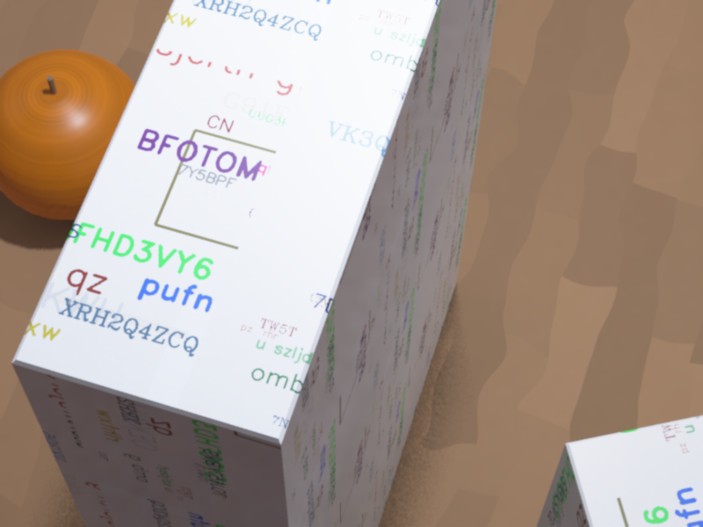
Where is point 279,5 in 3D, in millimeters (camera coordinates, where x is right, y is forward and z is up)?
(-16, 366, 58)

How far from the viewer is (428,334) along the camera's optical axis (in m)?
0.611

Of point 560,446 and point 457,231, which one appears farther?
point 560,446

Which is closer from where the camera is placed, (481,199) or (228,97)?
(228,97)

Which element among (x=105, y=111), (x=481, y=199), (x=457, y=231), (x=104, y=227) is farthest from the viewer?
(x=481, y=199)

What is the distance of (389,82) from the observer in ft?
1.172

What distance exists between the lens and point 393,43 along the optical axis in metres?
0.362

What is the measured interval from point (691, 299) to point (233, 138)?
1.223ft

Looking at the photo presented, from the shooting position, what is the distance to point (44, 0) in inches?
29.44

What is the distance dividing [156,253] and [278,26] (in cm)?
6.2

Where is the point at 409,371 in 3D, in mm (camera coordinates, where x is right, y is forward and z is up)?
(20, 573, -38)

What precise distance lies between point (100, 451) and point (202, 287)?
52 mm

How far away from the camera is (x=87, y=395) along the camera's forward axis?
33.0 cm

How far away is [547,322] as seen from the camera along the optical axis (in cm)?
67.6

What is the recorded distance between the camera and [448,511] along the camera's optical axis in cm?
63.8

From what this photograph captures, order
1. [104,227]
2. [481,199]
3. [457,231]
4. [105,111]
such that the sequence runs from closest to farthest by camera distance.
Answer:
[104,227] → [457,231] → [105,111] → [481,199]

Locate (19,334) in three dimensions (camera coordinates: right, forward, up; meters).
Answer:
(-0.137, 0.672, -0.029)

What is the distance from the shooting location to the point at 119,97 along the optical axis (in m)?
0.657

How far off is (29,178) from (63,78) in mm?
42

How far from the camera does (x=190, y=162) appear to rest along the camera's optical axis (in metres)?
0.348

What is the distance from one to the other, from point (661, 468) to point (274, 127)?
16.4cm

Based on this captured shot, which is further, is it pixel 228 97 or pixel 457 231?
pixel 457 231

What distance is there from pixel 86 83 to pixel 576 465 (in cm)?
29.4
